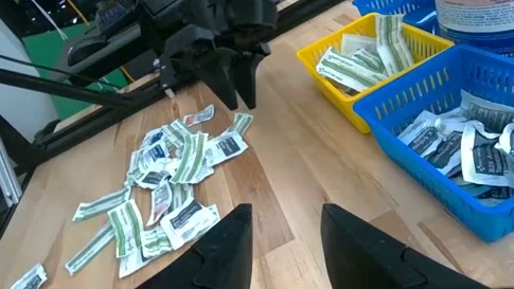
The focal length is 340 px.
Q: Does the yellow bin at column 427, row 44 come after or before the image centre in a right-to-left scan? Return JSON.
A: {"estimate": "before"}
Q: For a person standing where the camera is and facing the same way, which hand, right or left, is farther from the yellow bin at column 427, row 44? Return JSON.
A: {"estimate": "left"}
Q: Would tapping the blue bin at column 498, row 78 from the left move it closer to the middle of the image? Return JSON.
A: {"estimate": "no"}
